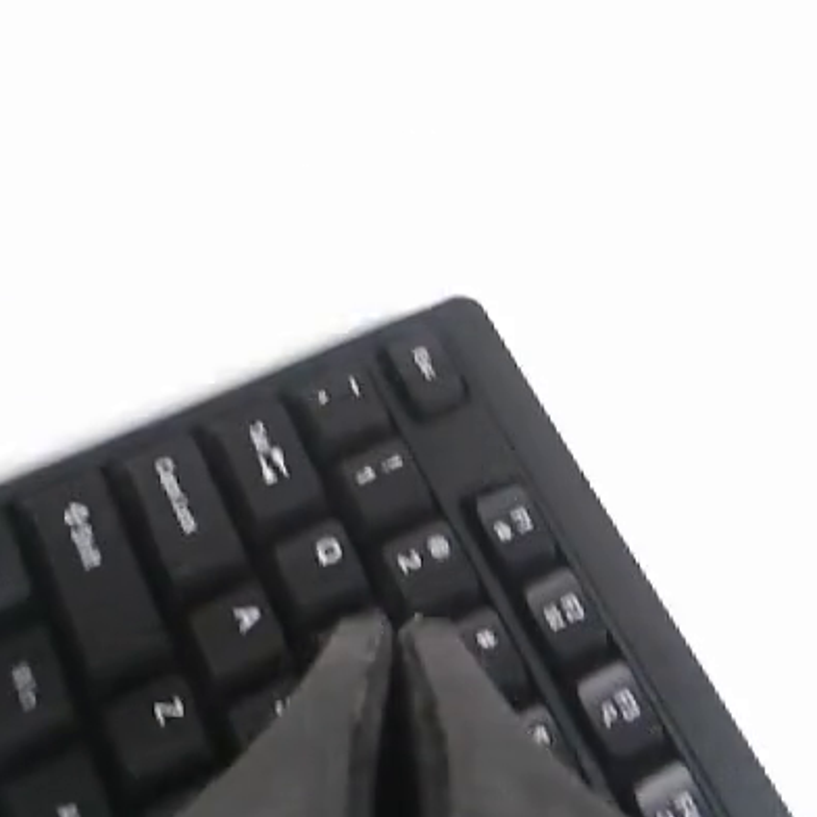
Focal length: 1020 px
TCP to the keyboard at column 82, row 634 along tool axis ... 6.3 cm.
the keyboard at column 82, row 634 lateral position vs fingertips ... Left by 5.5 cm.
